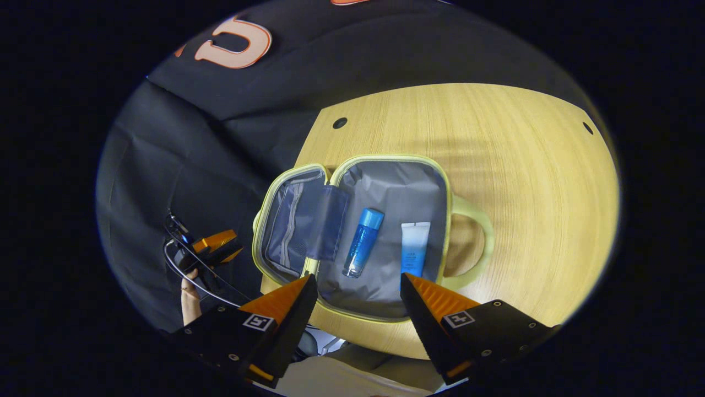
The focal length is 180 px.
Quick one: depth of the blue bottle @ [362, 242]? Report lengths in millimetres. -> 305 mm.
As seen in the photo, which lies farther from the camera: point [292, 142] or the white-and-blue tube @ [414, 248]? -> Point [292, 142].
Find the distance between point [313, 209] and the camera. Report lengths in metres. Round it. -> 0.40 m.
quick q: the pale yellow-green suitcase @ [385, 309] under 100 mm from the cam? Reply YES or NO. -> NO.
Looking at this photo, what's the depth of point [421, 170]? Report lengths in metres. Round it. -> 0.29 m.
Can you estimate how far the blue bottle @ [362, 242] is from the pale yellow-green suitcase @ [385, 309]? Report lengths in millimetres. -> 139 mm.
